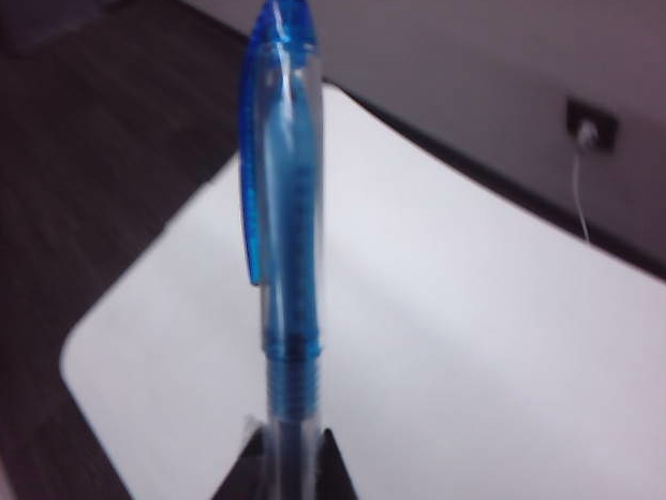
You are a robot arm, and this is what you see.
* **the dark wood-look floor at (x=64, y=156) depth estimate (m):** 1.83
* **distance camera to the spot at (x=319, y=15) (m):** 1.29
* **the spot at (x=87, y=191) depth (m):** 1.69
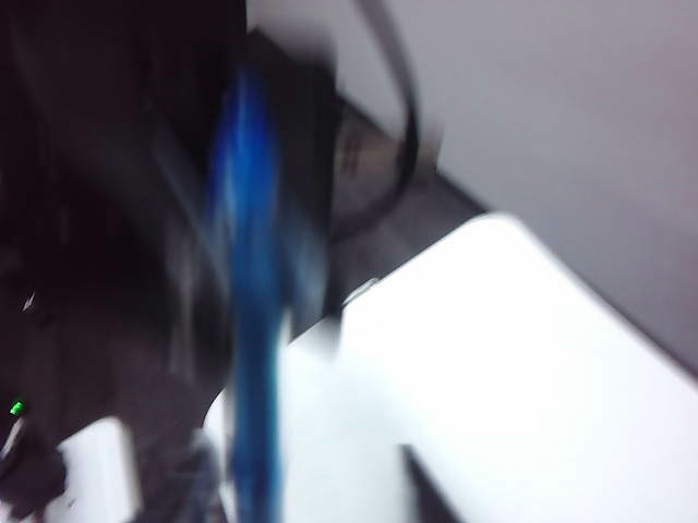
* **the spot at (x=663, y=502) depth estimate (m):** 0.41
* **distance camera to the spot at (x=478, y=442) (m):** 0.49
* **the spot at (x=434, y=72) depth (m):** 1.37
